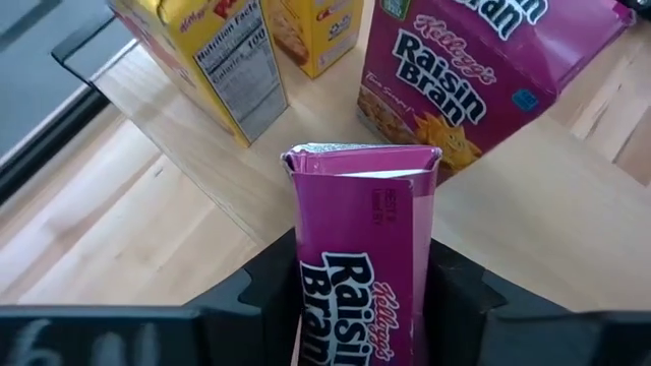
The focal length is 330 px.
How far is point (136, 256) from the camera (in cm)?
35.3
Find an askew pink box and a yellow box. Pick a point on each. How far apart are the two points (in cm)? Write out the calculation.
Askew pink box: at (364, 184), depth ≈ 6.6 cm
Yellow box: at (315, 24), depth ≈ 17.7 cm
Offset in the image plane ≈ 8.7 cm
Depth offset = 17.7 − 6.6 = 11.1 cm
Distance = √(offset in the image plane² + depth offset²) = √(8.7² + 11.1²) = 14.1 cm
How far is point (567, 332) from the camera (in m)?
0.042
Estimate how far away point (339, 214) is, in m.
0.067
